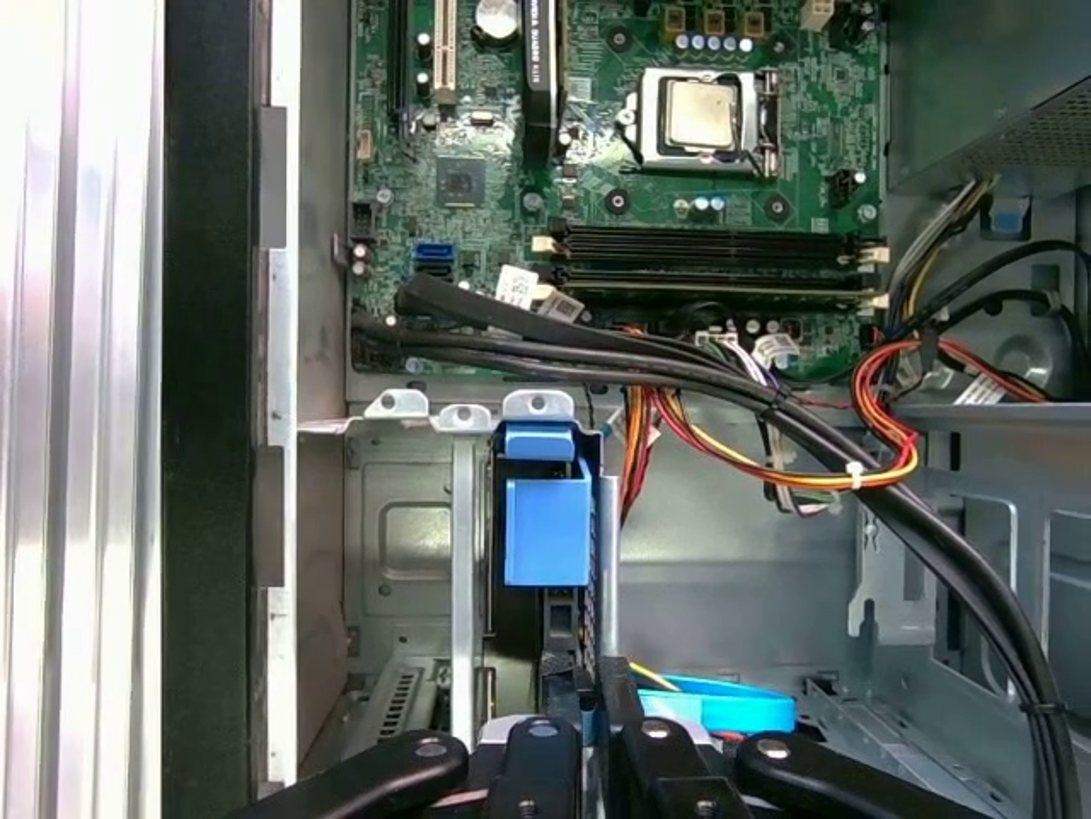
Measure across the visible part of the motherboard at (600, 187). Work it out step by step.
Actual size: about 24.7 cm
Edges: (350, 187), (878, 187)
Size in pixels = 878 - 350 = 528 px
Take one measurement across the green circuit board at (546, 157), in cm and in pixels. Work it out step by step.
Actual size: about 24.7 cm
Edges: (352, 157), (878, 157)
Size in pixels = 878 - 352 = 526 px
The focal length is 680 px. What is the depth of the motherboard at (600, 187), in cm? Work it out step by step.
Depth = focal length * actual size / size in pixels = 680 * 24.7 / 528 = 31.8 cm
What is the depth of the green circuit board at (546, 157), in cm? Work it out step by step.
Depth = focal length * actual size / size in pixels = 680 * 24.7 / 526 = 31.9 cm
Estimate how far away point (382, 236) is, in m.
0.303
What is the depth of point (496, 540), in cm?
16.4
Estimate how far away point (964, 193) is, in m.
0.308
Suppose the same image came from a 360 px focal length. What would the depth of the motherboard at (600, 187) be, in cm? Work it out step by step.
Depth = focal length * actual size / size in pixels = 360 * 24.7 / 528 = 16.8 cm
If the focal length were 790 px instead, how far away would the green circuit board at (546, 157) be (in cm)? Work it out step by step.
Depth = focal length * actual size / size in pixels = 790 * 24.7 / 526 = 37.1 cm
